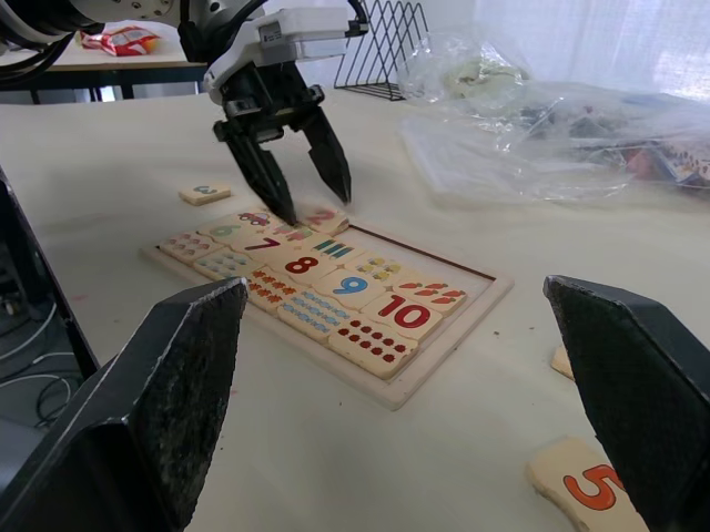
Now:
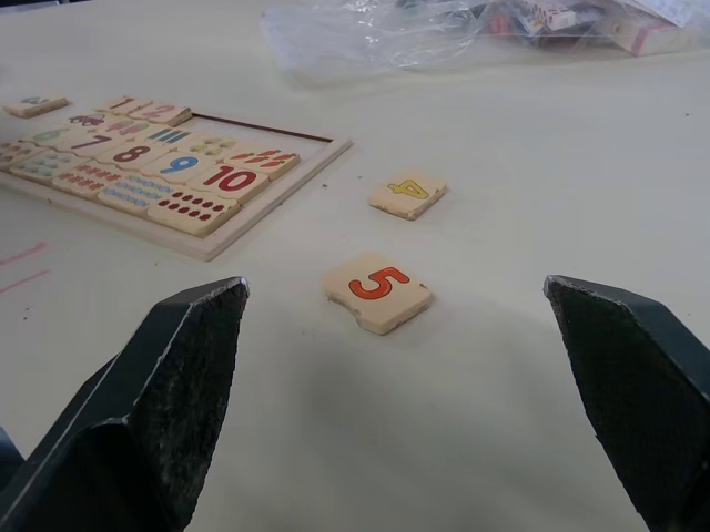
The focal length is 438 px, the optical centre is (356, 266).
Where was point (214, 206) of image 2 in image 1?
[395, 345]
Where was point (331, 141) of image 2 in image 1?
[494, 279]
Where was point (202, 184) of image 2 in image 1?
[377, 314]
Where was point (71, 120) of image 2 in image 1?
[240, 216]
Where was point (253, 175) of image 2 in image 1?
[427, 312]
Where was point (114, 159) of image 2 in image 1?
[286, 268]
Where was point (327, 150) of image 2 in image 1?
[493, 290]
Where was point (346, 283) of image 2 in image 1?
[560, 477]
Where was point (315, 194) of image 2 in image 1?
[491, 344]
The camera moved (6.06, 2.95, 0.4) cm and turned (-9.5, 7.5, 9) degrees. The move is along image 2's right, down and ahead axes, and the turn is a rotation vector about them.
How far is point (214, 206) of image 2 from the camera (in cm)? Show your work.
In image 1: (395, 345)
Lens distortion: small
Corrected for the turn = (395, 345) rotated by (9.5, -7.5, -9) degrees = (344, 269)
Disparity in x = 344 - 214 = 130 px
Pixels from centre = 344 - 356 = -12 px
Depth = (focal length * move right - pixels from centre * move ahead) / disparity = (438 * 6.06 - (-12) * 0.4) / 130 = (2654.28 - (-4.8)) / 130 = 2659.08 / 130 = 20.5 cm
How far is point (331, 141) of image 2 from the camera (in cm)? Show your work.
In image 1: (494, 279)
Lens distortion: small
Corrected for the turn = (494, 279) rotated by (9.5, -7.5, -9) degrees = (429, 190)
Disparity in x = 429 - 331 = 98 px
Pixels from centre = 429 - 356 = 73 px
Depth = (focal length * move right - pixels from centre * move ahead) / disparity = (438 * 6.06 - 73 * 0.4) / 98 = (2654.28 - 29.2) / 98 = 2625.08 / 98 = 26.8 cm
